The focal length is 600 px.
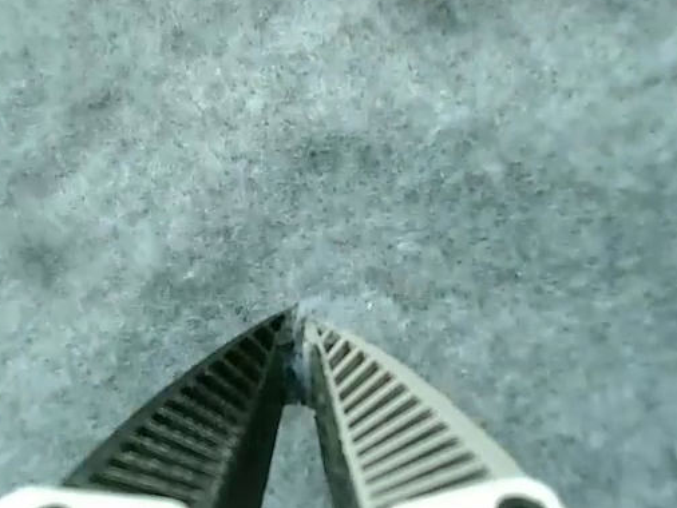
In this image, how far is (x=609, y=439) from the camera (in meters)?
0.12

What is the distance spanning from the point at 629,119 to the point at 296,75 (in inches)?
2.71

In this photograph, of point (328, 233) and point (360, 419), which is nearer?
point (360, 419)

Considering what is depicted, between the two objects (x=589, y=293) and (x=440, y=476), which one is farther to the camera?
(x=589, y=293)

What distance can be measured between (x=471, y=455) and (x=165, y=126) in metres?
0.10

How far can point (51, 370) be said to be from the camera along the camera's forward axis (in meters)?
0.14

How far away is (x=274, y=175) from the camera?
133 millimetres

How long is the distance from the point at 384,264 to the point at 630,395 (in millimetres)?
53

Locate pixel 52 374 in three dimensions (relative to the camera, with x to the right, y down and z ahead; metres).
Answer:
(-0.067, 0.028, 0.142)

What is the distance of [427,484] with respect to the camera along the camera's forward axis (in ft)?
0.28

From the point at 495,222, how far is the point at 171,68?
0.08 m

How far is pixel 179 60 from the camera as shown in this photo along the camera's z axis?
0.14 metres

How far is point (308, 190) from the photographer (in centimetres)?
13.2

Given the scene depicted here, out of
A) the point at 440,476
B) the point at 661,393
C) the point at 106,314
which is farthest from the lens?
the point at 106,314

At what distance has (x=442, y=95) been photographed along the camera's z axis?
0.13 metres

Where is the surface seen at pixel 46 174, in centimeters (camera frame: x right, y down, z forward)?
(-7.0, -1.9, 14.2)

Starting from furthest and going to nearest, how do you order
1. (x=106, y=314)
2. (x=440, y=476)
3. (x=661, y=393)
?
1. (x=106, y=314)
2. (x=661, y=393)
3. (x=440, y=476)

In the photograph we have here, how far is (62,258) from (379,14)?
0.09m

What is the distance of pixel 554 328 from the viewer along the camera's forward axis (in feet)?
0.40

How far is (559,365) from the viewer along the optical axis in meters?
0.12

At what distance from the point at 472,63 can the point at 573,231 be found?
0.131ft

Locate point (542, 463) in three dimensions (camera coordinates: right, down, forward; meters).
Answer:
(0.040, 0.041, 0.122)

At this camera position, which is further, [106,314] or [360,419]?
[106,314]
